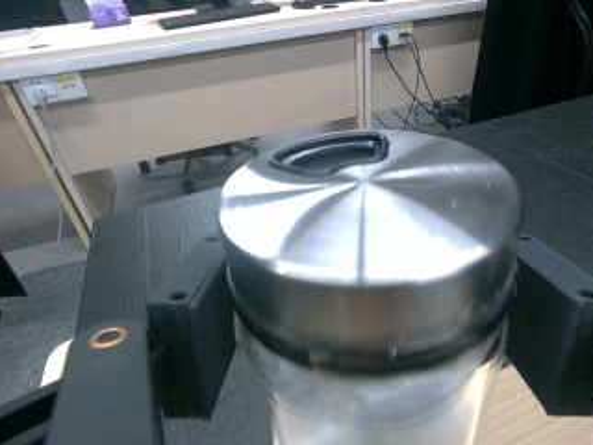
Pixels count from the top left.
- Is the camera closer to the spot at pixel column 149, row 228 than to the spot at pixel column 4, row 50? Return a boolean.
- true
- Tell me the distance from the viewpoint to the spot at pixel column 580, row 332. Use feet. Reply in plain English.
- Roughly 0.2 ft.
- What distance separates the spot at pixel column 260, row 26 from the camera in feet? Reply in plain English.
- It's 4.7 ft away.
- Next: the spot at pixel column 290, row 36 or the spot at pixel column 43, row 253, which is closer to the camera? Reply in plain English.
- The closer one is the spot at pixel column 290, row 36.
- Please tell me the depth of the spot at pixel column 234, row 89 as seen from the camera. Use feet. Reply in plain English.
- I'd estimate 5.0 ft.
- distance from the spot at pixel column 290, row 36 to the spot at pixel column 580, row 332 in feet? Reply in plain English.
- I get 5.1 ft.
